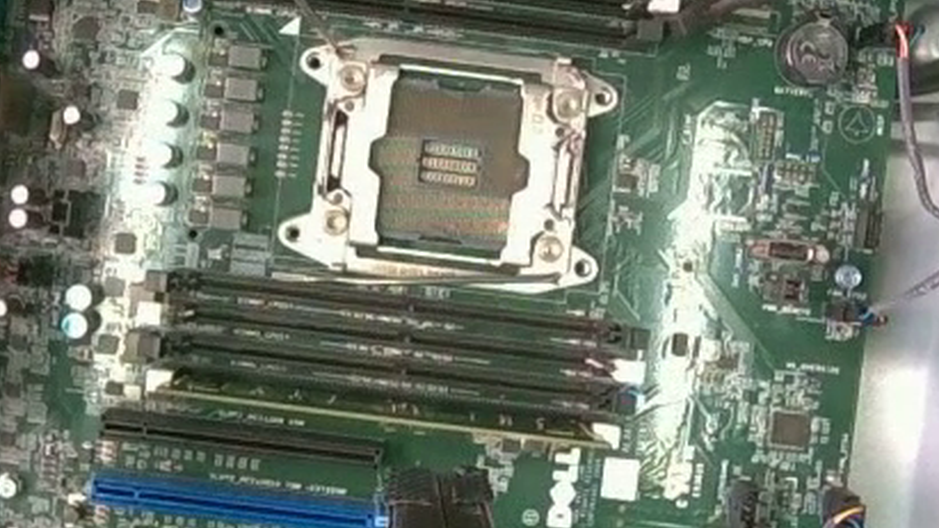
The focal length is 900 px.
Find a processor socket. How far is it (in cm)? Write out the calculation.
Position in the image: (446, 179)
Endpoints: (317, 151), (578, 179)
Apparent size = √((578 - 317)² + (179 - 151)²) = 262 px
Physical size ≈ 8.4 cm
Distance from the camera = focal length × physical size / apparent size = 900 × 8.4 / 262 = 28.9 cm
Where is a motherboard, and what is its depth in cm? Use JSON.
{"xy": [375, 190], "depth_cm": 28.7}
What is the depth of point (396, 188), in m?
0.289
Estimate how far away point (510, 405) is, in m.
0.289
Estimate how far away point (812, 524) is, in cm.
29.2
